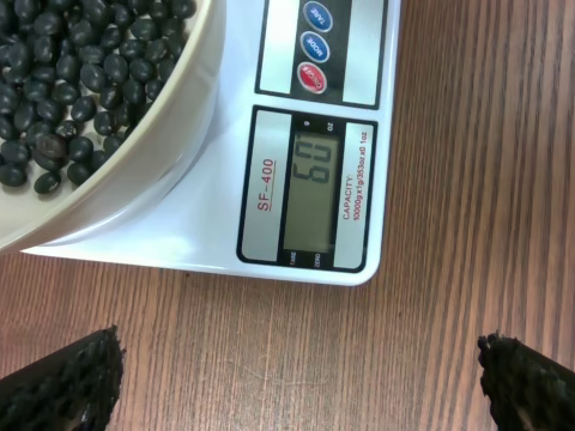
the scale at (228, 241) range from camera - 16.4 cm.
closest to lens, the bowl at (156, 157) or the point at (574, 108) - The bowl at (156, 157).
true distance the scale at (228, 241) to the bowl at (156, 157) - 6.7 cm.
